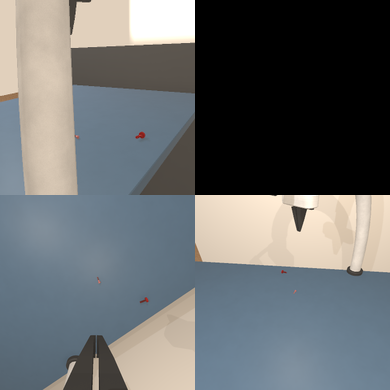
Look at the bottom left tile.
What is the projected distance from the fingertips to the bolt @ 98,280 along the approach direction? (Unit: centimetres) A rough figure will do. Just the number. -> 29
